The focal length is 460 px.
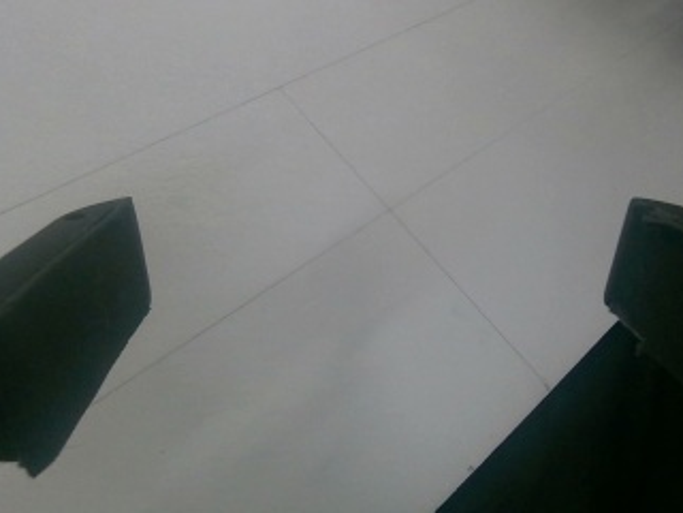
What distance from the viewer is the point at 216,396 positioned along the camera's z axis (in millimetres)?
177

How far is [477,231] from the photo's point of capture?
0.228m

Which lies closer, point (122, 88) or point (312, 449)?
point (312, 449)

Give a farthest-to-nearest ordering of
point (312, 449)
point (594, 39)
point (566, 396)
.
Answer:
point (594, 39) → point (566, 396) → point (312, 449)

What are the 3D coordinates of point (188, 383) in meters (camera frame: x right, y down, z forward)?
(-0.058, 0.049, 0.178)

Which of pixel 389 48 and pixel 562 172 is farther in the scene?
pixel 389 48

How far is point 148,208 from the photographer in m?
0.208

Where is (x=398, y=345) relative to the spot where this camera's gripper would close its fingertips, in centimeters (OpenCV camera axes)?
(1.8, 4.2, 8.9)

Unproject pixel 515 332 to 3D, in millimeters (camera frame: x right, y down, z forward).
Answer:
(78, 34, 208)

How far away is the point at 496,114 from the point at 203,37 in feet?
0.562

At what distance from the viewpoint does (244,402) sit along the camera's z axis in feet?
0.584

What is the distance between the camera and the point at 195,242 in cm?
20.4

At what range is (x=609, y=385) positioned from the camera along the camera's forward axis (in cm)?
20.3

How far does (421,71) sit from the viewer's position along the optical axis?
272 millimetres

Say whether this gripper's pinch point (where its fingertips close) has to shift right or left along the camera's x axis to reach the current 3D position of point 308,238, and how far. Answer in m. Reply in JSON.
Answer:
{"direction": "left", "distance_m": 0.021}

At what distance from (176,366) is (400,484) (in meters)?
0.096

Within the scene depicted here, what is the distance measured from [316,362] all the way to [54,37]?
21.9cm

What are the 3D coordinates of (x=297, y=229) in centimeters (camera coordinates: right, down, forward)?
(-2.0, -1.2, 21.4)

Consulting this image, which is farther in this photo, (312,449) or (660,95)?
(660,95)

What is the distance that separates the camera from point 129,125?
0.227 metres

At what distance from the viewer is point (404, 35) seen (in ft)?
0.931

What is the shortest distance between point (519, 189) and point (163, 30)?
0.213 metres

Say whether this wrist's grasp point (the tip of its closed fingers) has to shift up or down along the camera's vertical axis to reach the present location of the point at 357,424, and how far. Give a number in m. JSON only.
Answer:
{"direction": "down", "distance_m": 0.070}

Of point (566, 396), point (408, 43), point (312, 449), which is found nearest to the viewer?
point (312, 449)

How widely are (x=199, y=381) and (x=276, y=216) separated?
80mm

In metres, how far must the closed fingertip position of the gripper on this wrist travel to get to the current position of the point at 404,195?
0.129

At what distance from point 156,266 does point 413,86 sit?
0.171 meters
